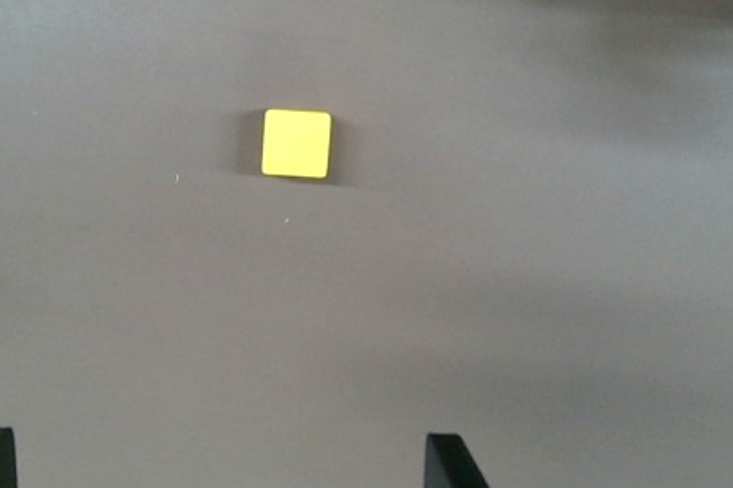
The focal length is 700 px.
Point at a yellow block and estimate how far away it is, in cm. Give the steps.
Position in the image: (298, 135)
Edge pixels: (294, 175), (298, 110)
Size in pixels = √((298 − 294)² + (175 − 110)²) = 65 px
Actual size ≈ 4.9 cm
Depth = focal length × actual size / size in pixels = 700 × 4.9 / 65 = 52.8 cm
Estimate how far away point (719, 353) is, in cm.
59.0
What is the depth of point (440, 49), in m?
0.562
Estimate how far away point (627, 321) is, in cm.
58.9
